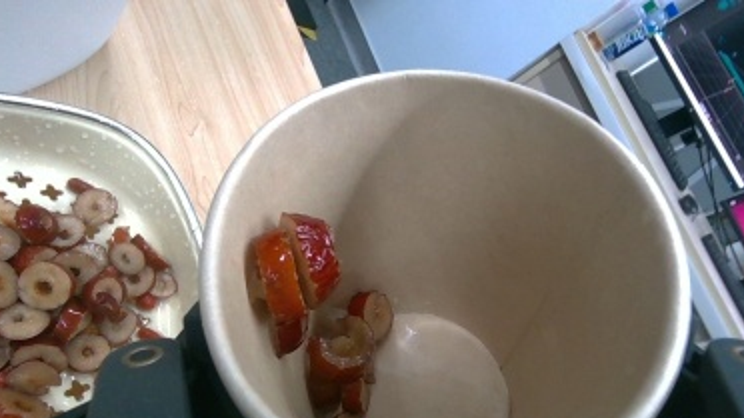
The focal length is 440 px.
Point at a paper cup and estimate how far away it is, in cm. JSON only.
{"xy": [449, 271], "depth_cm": 14.9}
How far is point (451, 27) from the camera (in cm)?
149.2
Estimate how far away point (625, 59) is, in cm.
174.2
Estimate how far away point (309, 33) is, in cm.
159.2
